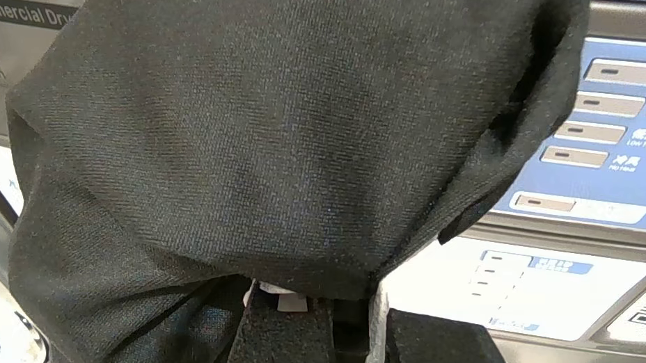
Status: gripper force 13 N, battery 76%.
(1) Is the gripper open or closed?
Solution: Closed, or nearly so
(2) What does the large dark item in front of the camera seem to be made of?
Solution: It seems to be made of woven fabric.
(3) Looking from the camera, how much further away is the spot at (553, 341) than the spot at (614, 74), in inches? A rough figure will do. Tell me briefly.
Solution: 7 in, approximately.
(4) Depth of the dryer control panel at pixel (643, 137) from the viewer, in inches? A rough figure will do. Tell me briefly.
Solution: 8 in from the camera.
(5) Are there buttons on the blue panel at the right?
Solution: Yes, there is a column of buttons on the blue panel.
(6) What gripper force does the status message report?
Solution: 13 N
